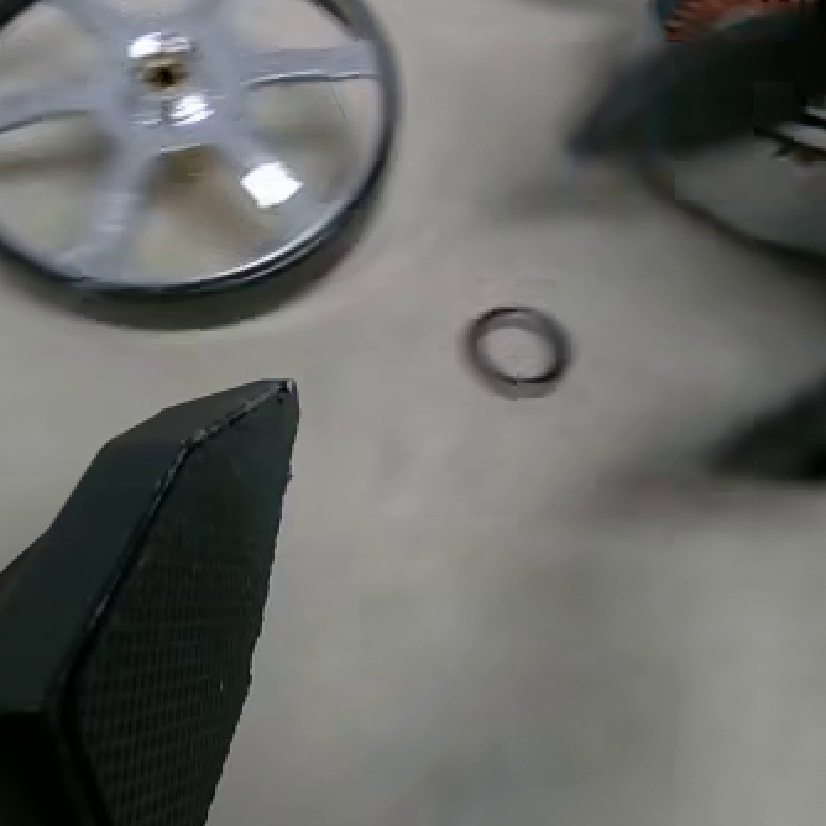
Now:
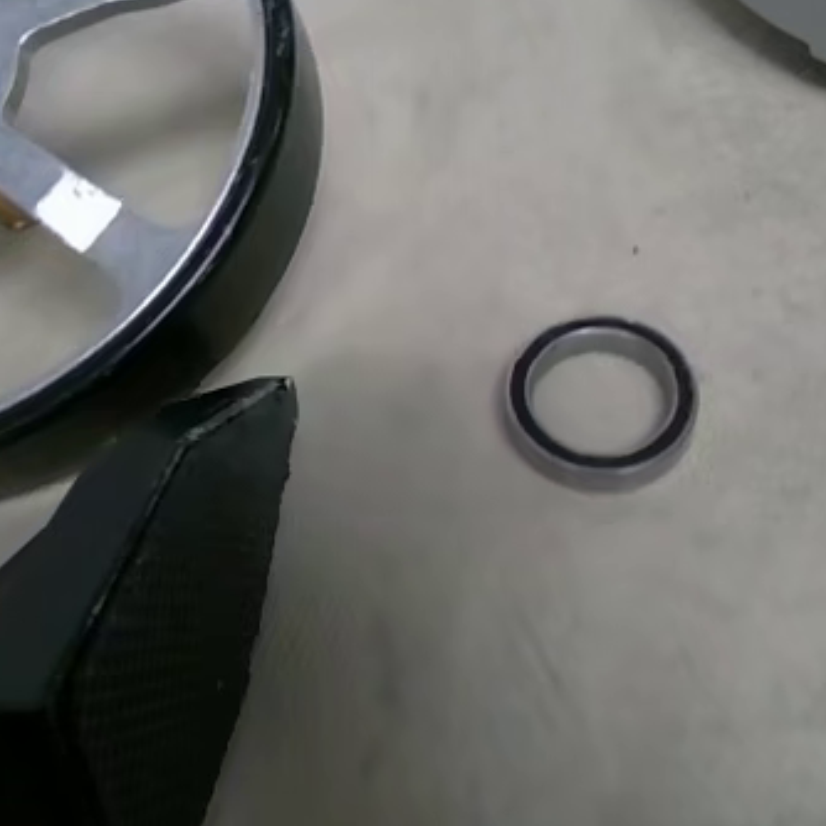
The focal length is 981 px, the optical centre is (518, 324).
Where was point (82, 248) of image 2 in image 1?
[271, 204]
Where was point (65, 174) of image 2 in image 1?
[267, 162]
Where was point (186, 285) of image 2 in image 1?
[323, 236]
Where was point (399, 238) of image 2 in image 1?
[417, 239]
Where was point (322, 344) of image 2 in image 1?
[365, 294]
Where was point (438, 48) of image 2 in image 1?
[454, 130]
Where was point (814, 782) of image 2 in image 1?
[590, 548]
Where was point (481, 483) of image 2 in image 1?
[446, 379]
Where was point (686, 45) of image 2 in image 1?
[603, 165]
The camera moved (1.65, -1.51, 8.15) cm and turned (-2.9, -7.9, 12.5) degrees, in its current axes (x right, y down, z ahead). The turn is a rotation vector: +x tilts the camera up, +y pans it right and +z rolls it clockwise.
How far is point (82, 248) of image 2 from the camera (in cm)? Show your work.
Same point in image 1: (271, 204)
Lens distortion: small
Without the rotation = (271, 204) rotated by (2.9, 7.9, -12.5) degrees = (384, 198)
Shift in x = 384 - 82 = 302 px
Pixels from centre = 384 - 518 = -134 px
Depth = (focal length * move right - pixels from centre * move ahead) / shift = (981 * 1.65 - (-134) * 8.15) / 302 = (1618.65 - (-1092.1)) / 302 = 2710.75 / 302 = 9.0 cm
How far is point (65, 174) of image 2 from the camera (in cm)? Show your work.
Same point in image 1: (267, 162)
Lens distortion: small
Without the rotation = (267, 162) rotated by (2.9, 7.9, -12.5) degrees = (371, 159)
Shift in x = 371 - 65 = 306 px
Pixels from centre = 371 - 518 = -147 px
Depth = (focal length * move right - pixels from centre * move ahead) / shift = (981 * 1.65 - (-147) * 8.15) / 306 = (1618.65 - (-1198.05)) / 306 = 2816.7 / 306 = 9.2 cm
